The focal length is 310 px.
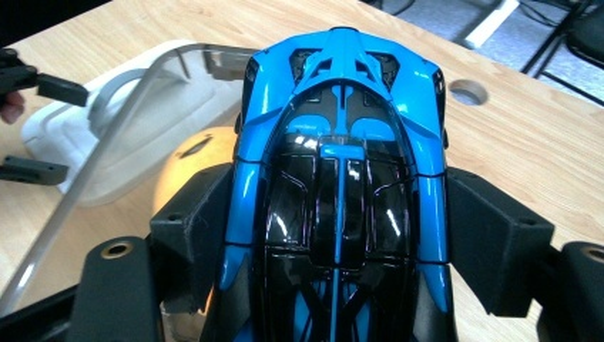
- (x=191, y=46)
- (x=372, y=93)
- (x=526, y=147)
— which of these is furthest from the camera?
(x=526, y=147)

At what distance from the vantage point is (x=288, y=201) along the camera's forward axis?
0.247ft

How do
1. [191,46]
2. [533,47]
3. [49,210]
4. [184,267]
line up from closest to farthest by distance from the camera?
1. [184,267]
2. [191,46]
3. [49,210]
4. [533,47]

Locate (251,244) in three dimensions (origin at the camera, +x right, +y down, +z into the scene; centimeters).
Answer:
(-1.2, 1.7, 7.3)

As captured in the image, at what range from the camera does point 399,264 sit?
7.1 centimetres

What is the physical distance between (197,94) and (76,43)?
0.23 metres

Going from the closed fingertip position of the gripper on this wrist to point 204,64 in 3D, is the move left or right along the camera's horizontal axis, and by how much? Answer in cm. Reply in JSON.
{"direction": "left", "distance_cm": 8.9}

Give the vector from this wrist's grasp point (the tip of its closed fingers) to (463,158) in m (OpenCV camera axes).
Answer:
(0.173, -0.020, 0.233)

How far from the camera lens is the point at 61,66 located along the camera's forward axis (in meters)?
0.43

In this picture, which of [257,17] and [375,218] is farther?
[257,17]

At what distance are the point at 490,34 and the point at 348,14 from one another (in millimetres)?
1354

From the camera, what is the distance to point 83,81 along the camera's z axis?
1.348 ft

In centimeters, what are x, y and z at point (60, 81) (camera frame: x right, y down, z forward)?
(-23.0, -8.5, 29.3)

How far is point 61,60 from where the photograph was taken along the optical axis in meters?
0.43

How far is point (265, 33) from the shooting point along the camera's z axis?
469mm

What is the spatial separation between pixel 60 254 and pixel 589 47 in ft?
3.59

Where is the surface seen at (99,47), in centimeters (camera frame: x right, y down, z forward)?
(-29.7, -18.0, 45.0)

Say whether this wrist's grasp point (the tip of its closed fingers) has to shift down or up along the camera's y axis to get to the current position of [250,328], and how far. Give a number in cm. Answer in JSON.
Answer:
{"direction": "down", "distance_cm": 2.8}

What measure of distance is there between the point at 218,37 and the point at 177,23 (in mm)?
79

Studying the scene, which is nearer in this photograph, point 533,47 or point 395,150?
point 395,150

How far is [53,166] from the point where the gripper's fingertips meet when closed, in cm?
25.2

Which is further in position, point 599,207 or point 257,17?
point 257,17

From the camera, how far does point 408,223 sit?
0.07 metres

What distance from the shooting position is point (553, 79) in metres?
1.27

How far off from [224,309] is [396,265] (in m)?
0.04

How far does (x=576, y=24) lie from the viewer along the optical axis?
2.559 feet

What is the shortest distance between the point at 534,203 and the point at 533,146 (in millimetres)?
79
